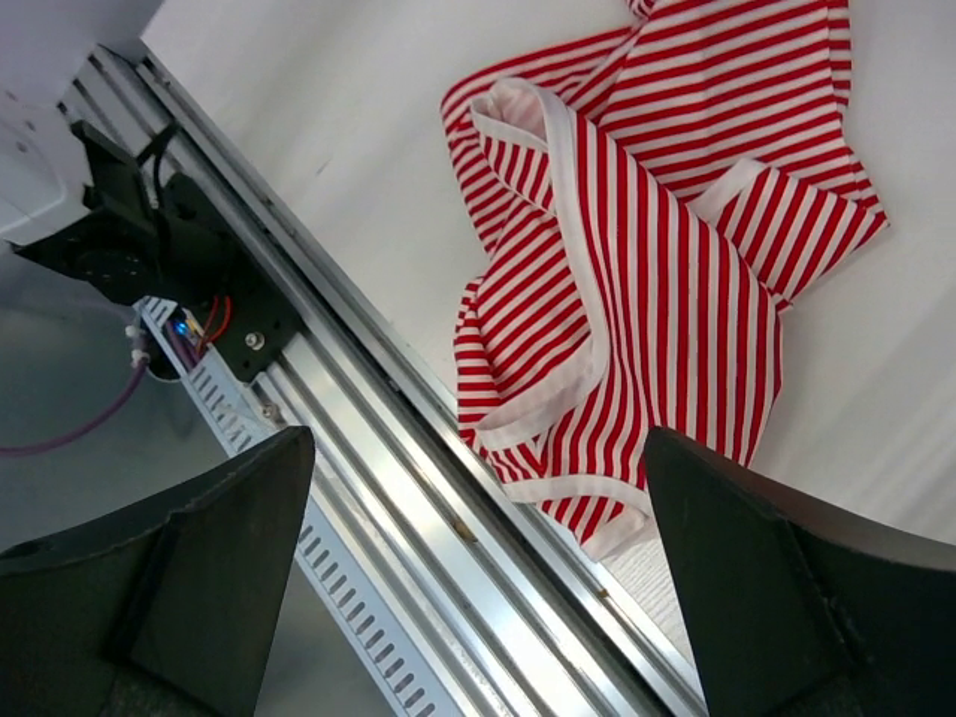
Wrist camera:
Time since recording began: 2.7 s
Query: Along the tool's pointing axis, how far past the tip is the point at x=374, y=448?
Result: Around 13.4 centimetres
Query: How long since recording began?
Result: It has been 2.7 s since recording began.
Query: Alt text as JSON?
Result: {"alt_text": "A crumpled red and white striped cloth on a white surface beside metal rails, seen between dark gripper fingers"}
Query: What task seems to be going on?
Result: Handling a cloth, perhaps to fold it
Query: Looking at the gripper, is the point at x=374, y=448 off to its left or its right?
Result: Left
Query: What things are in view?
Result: Striped cloth, gripper fingers, metal rails, cables, white table
